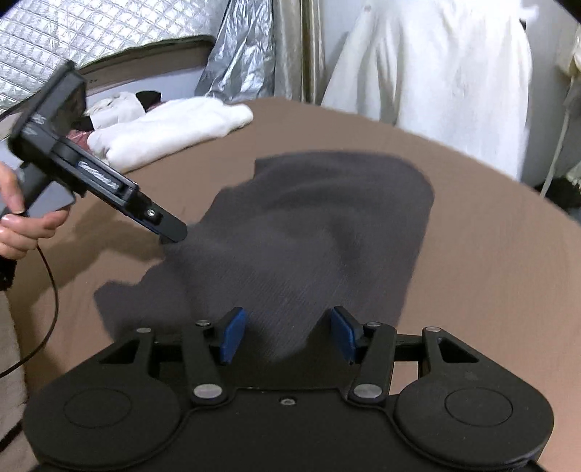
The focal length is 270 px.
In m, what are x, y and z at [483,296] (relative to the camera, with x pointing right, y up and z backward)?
(0.208, -0.048, -0.237)

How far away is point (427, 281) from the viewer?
254mm

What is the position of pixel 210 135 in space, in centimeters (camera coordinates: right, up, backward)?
(-18.8, 26.5, -55.1)

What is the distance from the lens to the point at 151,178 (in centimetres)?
42.0

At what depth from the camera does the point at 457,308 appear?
22.8 cm

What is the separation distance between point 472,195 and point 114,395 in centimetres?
53.2

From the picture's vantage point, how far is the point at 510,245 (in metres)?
0.30

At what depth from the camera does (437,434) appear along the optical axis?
0.125 feet

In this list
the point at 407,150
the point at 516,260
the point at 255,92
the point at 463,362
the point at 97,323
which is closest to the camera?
the point at 463,362

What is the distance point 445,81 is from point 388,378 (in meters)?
0.93

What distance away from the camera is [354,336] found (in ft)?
0.31

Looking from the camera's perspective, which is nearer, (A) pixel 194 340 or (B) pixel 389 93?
(A) pixel 194 340

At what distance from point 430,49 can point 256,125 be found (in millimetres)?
629

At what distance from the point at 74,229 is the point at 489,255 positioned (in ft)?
1.96

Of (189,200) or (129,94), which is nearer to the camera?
(189,200)

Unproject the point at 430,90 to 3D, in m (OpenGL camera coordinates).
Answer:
(0.438, 0.517, -0.662)

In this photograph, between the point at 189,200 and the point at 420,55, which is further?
the point at 420,55

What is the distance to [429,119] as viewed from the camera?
70.8 centimetres

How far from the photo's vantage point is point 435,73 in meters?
0.62

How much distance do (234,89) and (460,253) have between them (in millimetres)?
1232

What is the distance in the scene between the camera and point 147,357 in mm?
69

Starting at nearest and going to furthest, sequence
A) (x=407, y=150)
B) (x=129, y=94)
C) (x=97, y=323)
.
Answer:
(x=97, y=323), (x=407, y=150), (x=129, y=94)

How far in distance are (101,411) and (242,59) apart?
4.590ft
